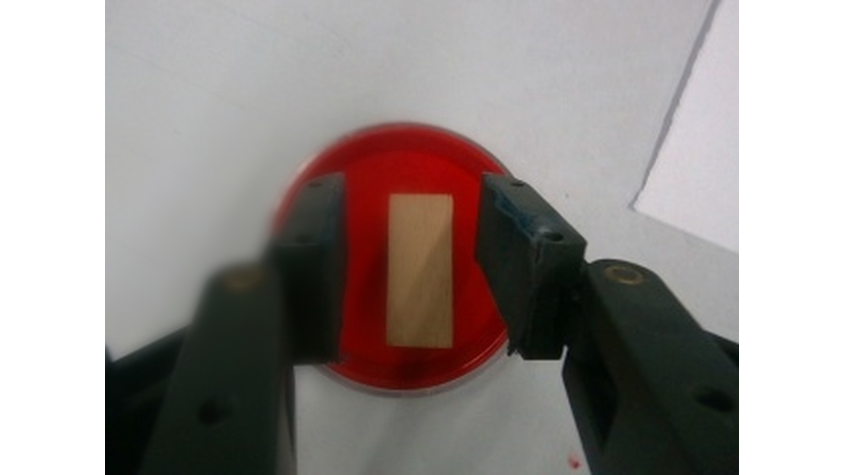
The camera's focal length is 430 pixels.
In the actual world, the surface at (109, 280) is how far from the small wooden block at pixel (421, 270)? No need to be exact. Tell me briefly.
Estimated: 11 cm.
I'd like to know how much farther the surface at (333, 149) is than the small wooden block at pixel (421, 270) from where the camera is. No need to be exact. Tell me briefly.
The gap is 4 cm.
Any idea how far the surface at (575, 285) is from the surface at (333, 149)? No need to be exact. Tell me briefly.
8 cm or so.
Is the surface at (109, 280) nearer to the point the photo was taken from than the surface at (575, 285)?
No
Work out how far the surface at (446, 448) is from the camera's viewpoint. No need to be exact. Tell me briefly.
Estimated at 13 cm.
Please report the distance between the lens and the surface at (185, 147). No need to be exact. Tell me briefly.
The surface at (185, 147) sits about 14 cm away.
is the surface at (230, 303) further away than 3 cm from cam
Yes
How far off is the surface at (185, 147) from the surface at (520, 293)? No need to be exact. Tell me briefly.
Roughly 12 cm.
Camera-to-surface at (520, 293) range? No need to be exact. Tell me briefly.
Somewhere near 8 cm.
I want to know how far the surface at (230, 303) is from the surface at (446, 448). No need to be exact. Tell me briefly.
Approximately 9 cm.
